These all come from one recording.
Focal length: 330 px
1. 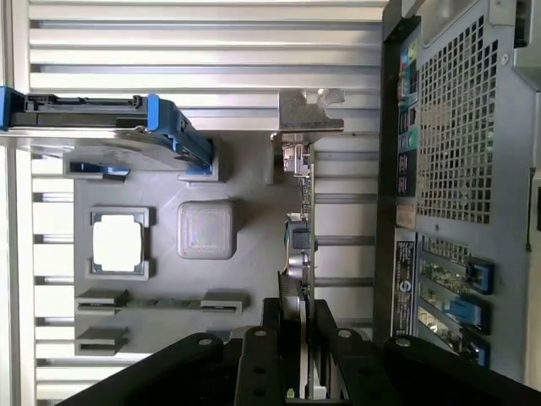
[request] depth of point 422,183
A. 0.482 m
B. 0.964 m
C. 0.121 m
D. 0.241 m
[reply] D. 0.241 m
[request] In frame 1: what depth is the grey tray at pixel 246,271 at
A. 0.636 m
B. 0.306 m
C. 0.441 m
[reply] B. 0.306 m
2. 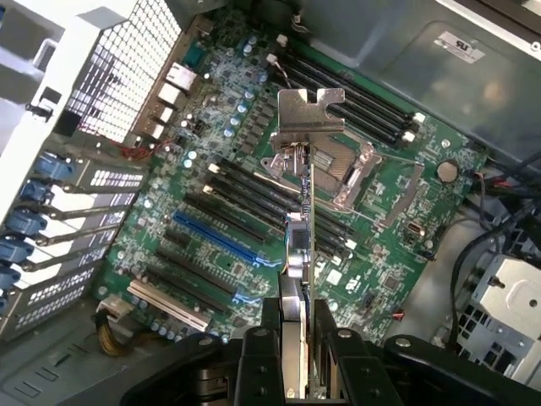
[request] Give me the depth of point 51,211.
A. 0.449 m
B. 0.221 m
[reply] B. 0.221 m
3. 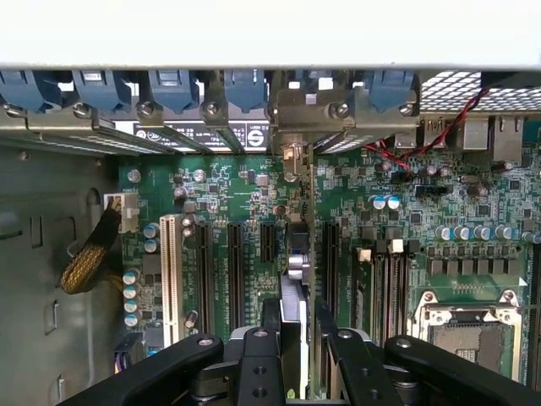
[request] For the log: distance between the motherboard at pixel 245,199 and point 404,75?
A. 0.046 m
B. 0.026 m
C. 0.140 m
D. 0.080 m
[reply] C. 0.140 m
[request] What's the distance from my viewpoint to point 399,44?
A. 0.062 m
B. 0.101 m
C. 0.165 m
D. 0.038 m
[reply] A. 0.062 m
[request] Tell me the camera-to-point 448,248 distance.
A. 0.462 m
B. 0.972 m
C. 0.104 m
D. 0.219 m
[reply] D. 0.219 m
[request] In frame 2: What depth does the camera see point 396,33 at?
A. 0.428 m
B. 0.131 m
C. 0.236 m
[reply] C. 0.236 m
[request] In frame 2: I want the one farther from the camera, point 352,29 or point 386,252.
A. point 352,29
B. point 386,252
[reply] B. point 386,252
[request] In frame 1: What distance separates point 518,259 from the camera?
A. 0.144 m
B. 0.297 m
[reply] A. 0.144 m
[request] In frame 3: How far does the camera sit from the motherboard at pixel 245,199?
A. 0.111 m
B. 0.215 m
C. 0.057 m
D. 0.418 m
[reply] B. 0.215 m
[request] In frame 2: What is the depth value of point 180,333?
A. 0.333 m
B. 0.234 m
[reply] A. 0.333 m
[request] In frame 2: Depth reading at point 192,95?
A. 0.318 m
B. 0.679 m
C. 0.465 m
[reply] A. 0.318 m
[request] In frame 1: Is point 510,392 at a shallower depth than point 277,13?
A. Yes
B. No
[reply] A. Yes
